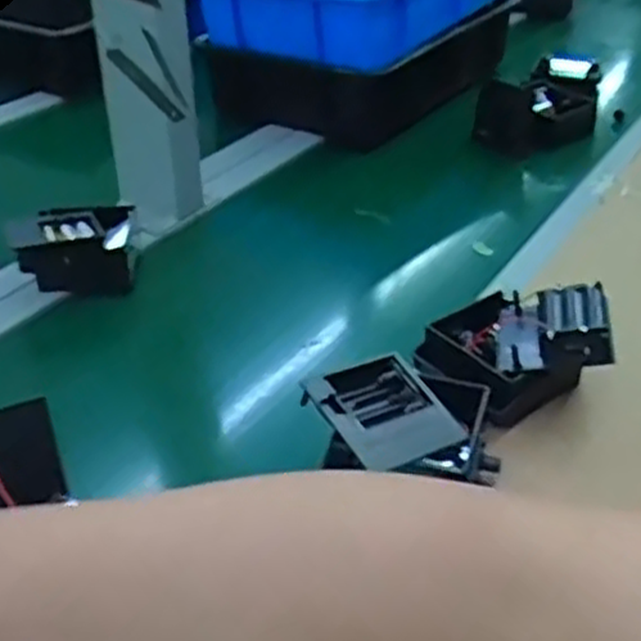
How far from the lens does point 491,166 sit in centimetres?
102.1

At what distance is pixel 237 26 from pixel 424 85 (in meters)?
0.249

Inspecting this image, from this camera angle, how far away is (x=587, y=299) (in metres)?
0.618

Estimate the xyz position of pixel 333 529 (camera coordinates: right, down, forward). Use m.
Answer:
(0.005, 0.075, 0.320)

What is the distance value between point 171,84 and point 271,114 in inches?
11.38

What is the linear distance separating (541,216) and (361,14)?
31.0 centimetres

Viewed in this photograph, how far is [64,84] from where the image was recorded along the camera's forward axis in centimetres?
126.7

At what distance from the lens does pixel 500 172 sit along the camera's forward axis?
1019 millimetres

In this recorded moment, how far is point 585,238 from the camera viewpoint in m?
0.893

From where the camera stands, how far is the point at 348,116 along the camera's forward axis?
102.7 centimetres

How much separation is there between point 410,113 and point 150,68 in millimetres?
336

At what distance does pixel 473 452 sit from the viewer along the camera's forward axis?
55.8cm

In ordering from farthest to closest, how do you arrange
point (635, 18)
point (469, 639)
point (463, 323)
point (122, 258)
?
point (635, 18)
point (122, 258)
point (463, 323)
point (469, 639)

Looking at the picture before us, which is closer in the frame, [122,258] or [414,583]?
[414,583]

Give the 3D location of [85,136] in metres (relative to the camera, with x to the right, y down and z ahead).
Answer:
(-0.351, -0.274, 1.312)

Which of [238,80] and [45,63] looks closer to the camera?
[238,80]

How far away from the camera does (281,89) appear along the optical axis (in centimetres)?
105.3

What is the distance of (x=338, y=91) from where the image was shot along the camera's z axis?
39.85 inches

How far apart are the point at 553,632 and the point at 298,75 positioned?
0.830 meters

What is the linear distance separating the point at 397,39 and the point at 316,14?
111 millimetres

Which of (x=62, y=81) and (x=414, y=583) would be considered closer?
(x=414, y=583)

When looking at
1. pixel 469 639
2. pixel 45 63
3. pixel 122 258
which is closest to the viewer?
pixel 469 639

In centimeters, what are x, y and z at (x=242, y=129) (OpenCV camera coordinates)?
(-10.1, -24.7, 113.2)
